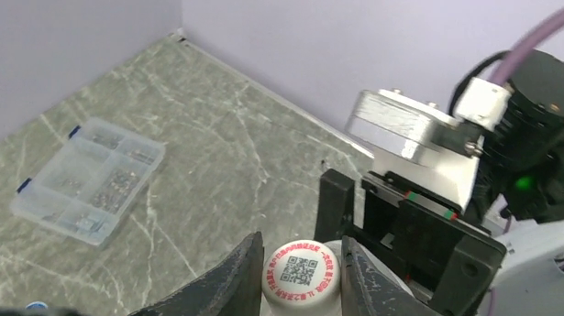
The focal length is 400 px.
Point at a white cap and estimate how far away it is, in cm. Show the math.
Pixel: (302, 274)
Endpoints: (262, 292), (339, 292)
Span in pixels = 339 - 262 = 77 px
True span ≈ 1.8 cm
Distance from the camera = focal length · true span / span in pixels = 400 · 1.8 / 77 = 9.4 cm
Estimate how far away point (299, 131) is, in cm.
84.0
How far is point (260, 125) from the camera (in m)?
0.819
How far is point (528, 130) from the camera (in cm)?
23.4
